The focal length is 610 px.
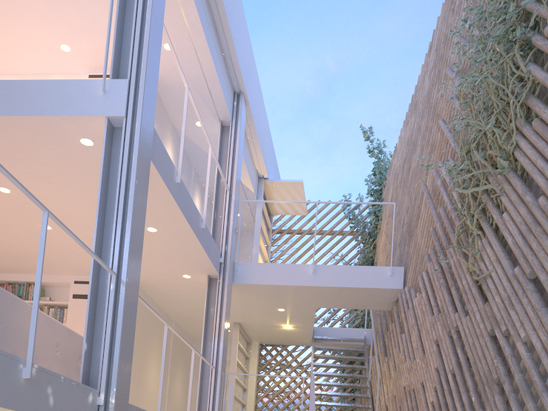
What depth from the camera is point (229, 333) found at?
6.03 m

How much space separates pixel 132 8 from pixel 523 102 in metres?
1.76

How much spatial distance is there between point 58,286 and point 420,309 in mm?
2873

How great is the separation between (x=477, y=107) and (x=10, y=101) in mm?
1958

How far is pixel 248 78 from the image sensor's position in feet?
17.1

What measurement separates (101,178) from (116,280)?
0.45 metres

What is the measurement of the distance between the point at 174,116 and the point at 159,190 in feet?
5.60

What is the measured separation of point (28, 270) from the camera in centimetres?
477

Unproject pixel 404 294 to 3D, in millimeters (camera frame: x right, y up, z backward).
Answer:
(889, -574, -4233)

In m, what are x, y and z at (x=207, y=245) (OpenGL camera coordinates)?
(-0.44, -0.26, -4.22)

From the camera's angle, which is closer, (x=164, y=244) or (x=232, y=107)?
(x=164, y=244)

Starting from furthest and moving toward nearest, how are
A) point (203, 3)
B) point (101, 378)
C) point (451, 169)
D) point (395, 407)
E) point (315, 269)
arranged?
point (315, 269) > point (203, 3) > point (395, 407) > point (451, 169) > point (101, 378)

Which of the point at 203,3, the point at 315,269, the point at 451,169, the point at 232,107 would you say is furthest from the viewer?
the point at 232,107

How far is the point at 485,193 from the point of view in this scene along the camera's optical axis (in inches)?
104

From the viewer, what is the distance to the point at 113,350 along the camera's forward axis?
2473 millimetres

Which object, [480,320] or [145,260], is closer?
[480,320]

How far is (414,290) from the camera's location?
394 centimetres

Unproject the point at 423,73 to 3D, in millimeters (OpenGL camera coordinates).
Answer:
(1063, 869, -4978)

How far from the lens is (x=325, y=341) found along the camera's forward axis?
6.09 m

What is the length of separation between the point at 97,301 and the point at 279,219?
14.5 ft

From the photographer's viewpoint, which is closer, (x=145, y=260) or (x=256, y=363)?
(x=145, y=260)

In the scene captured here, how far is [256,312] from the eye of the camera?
530cm

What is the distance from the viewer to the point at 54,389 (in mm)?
2033
